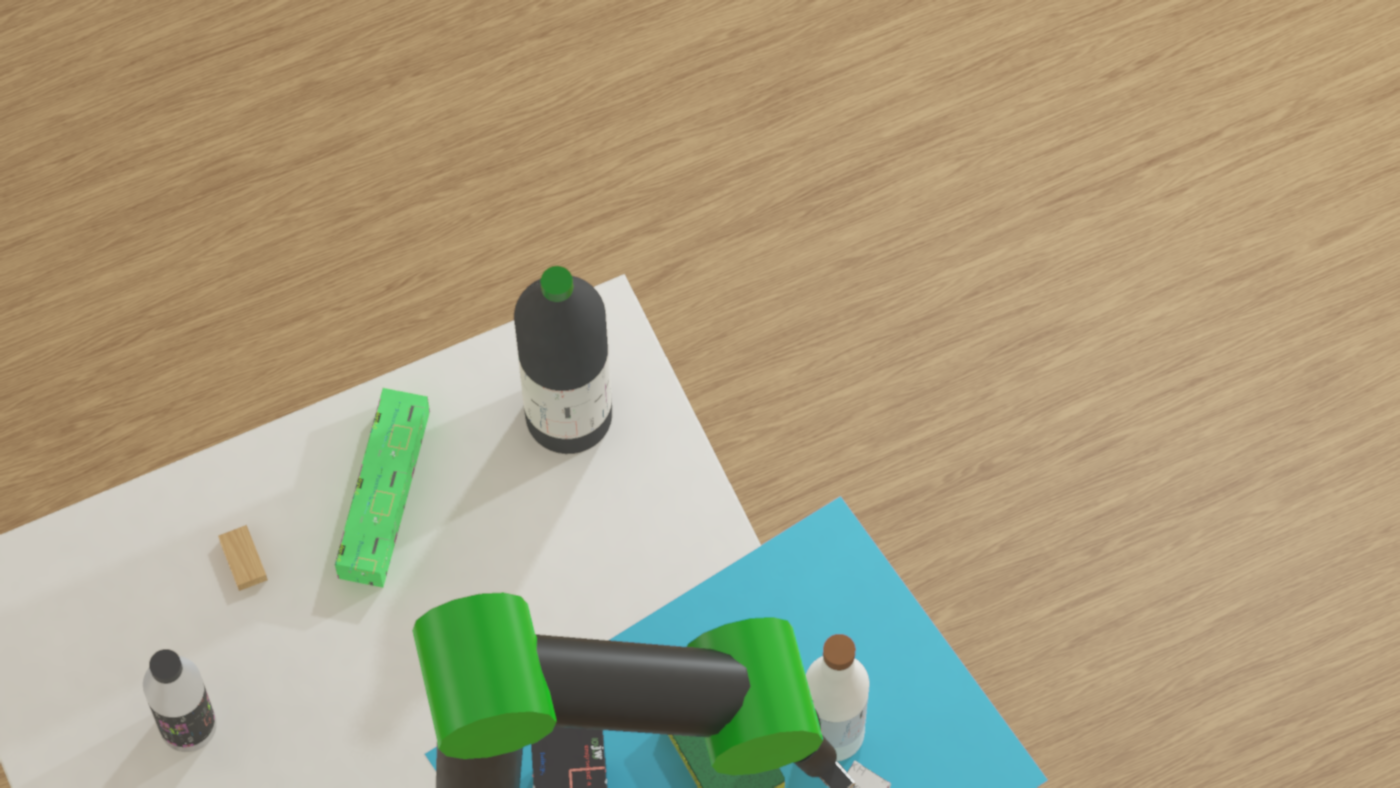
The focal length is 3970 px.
What's the distance to the box at pixel (382, 487) from the camera position? Answer in feet. Return JSON.
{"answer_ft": 12.8}
What's the distance to the bottle at pixel (840, 694) from the camera position? Answer in feet. Return JSON.
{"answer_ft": 12.1}
What's the distance to the block at pixel (242, 557) from the camera position? Answer in feet. Return JSON.
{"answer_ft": 12.8}
